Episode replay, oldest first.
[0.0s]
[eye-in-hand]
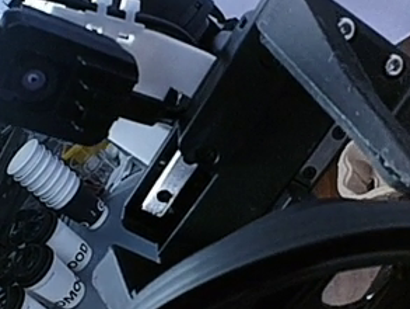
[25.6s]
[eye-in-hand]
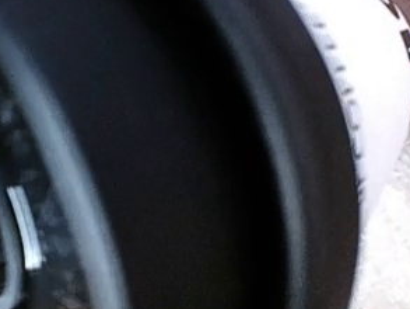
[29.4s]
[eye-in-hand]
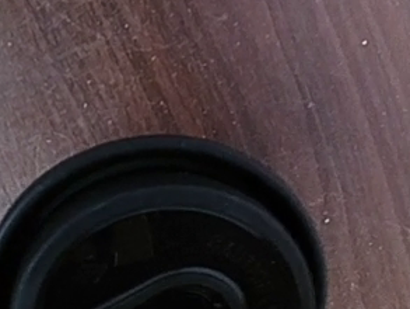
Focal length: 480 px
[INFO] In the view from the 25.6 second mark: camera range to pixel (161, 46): 3.9 cm
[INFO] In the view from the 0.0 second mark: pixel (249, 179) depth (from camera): 17.7 cm
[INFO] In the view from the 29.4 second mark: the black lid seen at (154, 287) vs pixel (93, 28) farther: Pixel (93, 28)
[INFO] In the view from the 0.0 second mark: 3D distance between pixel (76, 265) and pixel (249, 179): 77.0 cm
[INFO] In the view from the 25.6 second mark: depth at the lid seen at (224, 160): 4.0 cm
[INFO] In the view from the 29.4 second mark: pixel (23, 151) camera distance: 20.5 cm
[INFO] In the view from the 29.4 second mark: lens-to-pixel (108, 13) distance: 20.9 cm
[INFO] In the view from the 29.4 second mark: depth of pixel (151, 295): 10.1 cm
